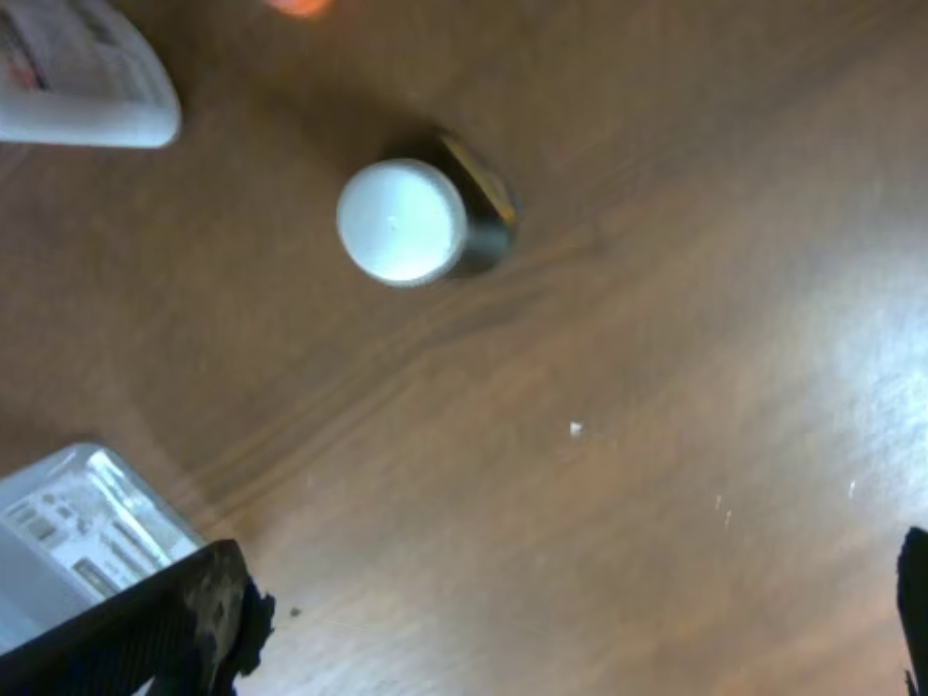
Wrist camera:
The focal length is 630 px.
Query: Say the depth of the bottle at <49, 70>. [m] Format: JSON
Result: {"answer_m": 0.192}
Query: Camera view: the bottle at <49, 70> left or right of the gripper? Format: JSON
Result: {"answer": "left"}
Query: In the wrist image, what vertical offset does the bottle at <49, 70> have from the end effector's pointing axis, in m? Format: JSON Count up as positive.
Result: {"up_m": 0.069}
